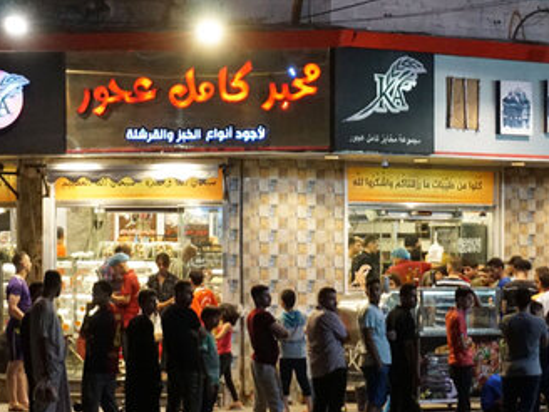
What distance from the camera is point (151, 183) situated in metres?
21.8

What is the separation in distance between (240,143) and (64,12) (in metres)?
3.45

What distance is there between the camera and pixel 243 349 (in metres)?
21.6

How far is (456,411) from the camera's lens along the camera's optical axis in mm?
18099

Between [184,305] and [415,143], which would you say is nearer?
[184,305]

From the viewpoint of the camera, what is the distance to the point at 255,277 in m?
21.6

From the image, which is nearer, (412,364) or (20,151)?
(412,364)

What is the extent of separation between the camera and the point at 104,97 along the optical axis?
70.3 ft

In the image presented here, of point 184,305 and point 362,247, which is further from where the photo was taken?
point 362,247

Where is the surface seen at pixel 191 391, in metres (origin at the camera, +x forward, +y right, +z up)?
(16.58, -0.93, -2.07)

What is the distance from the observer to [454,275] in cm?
2175

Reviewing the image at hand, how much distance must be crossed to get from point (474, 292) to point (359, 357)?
183 cm

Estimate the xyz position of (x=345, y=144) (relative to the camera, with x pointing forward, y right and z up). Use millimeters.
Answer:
(21343, 1017, 874)

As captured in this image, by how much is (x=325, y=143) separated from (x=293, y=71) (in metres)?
1.15

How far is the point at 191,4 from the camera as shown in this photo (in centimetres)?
2200

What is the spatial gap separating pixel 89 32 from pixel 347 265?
5.13 meters

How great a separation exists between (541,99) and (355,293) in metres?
4.28

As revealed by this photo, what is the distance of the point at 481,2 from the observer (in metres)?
23.0

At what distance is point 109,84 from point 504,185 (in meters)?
6.59

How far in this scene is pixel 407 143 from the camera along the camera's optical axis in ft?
71.8

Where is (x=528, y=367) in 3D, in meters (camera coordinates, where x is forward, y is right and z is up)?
(17.56, 2.99, -1.91)
